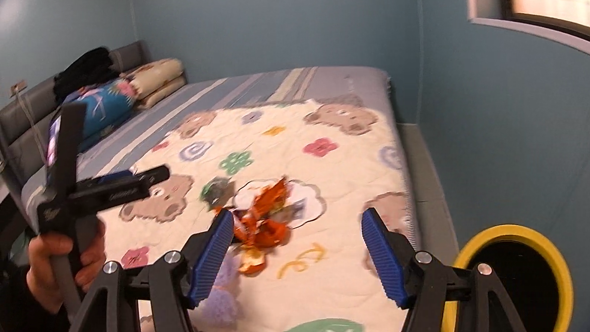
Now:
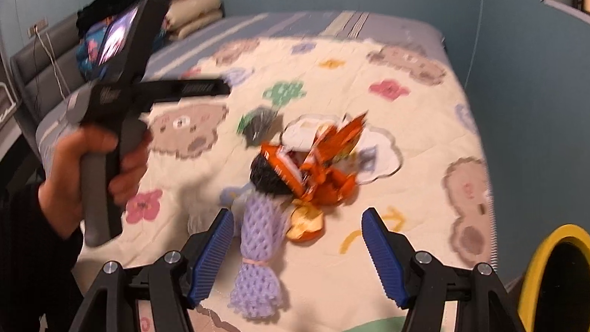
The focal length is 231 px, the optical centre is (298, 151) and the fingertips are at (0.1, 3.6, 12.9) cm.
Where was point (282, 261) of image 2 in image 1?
[238, 289]
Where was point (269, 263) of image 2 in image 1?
[227, 288]
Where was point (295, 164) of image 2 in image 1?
[239, 219]
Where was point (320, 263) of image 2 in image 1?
[264, 286]
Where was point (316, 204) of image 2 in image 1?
[258, 246]
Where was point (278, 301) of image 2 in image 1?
[235, 313]
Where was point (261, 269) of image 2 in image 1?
[220, 291]
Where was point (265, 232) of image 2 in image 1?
[221, 267]
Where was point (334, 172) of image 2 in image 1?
[269, 222]
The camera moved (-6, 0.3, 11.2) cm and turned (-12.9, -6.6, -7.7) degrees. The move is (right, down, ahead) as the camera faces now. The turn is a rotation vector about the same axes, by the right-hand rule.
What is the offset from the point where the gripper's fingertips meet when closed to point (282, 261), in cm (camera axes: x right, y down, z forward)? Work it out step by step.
Same point in image 1: (238, 289)
Lens distortion: too large to triangulate
Estimated depth: about 23.1 cm
Right of the camera: about -1.7 cm
Down from the camera: about 12.1 cm
From the fingertips = (right, down, depth) - fingertips = (-1.7, 12.1, 23.1) - (0.1, 3.6, 12.9) = (-1.8, 8.5, 10.2) cm
Between the fingers? no
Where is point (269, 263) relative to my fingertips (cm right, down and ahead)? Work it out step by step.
Same point in image 1: (227, 288)
Lens distortion: too large to triangulate
Estimated depth: about 23.1 cm
Right of the camera: about -3.1 cm
Down from the camera: about 12.4 cm
From the fingertips = (right, down, depth) - fingertips = (-3.1, 12.4, 23.1) - (0.1, 3.6, 12.9) = (-3.2, 8.8, 10.2) cm
Between the fingers? no
